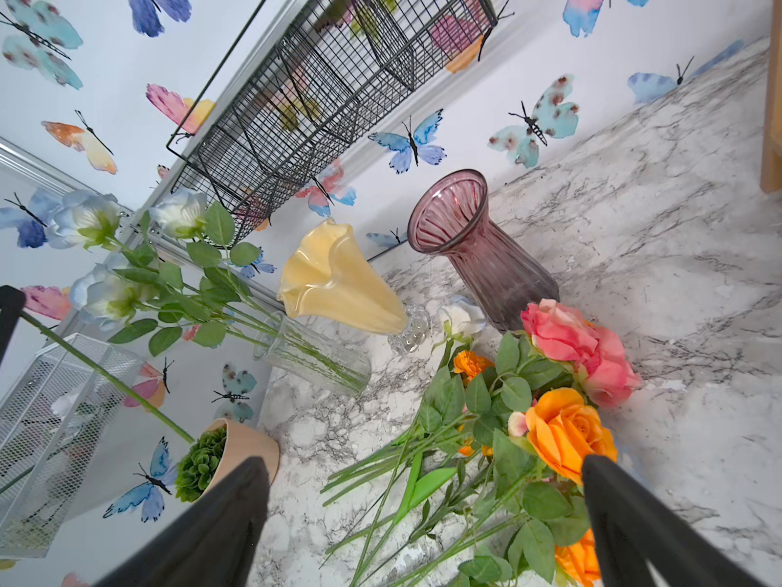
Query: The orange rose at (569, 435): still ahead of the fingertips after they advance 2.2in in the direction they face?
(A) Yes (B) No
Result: A
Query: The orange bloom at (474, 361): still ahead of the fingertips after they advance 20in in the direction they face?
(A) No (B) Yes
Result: A
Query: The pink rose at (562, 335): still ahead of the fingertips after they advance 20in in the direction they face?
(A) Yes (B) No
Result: B
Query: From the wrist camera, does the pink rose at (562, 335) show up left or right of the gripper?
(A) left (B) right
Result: B
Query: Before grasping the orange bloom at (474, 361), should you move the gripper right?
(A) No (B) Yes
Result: B
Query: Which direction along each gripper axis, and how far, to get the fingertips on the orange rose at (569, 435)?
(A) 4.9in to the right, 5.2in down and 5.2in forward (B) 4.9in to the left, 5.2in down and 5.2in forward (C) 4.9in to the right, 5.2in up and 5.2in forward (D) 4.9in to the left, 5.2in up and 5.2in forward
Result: A
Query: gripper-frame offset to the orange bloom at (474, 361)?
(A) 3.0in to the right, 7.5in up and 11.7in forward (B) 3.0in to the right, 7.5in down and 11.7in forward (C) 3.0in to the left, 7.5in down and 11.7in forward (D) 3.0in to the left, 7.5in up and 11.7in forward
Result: B
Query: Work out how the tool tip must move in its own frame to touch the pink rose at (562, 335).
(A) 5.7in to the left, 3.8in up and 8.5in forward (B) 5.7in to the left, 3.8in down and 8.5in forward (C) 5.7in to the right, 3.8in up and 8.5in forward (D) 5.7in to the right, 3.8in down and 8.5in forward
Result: D
